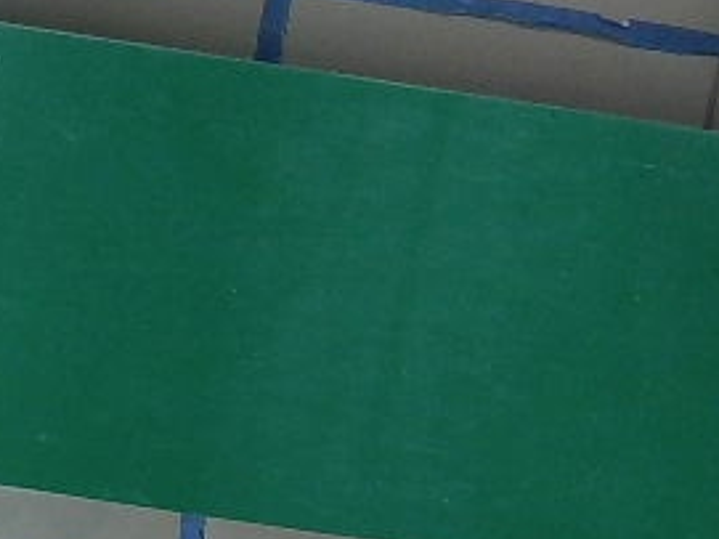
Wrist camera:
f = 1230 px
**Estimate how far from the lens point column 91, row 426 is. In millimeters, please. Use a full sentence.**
In camera coordinates, point column 91, row 426 has a depth of 395 mm.

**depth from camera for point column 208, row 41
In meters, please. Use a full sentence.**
The camera sees point column 208, row 41 at a depth of 0.47 m.

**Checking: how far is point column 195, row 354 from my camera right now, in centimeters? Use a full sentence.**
In this image, the depth of point column 195, row 354 is roughly 40 cm.

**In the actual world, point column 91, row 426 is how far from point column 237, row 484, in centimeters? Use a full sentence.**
The actual distance between point column 91, row 426 and point column 237, row 484 is close to 5 cm.

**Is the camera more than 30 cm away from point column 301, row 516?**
yes

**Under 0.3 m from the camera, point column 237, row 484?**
no

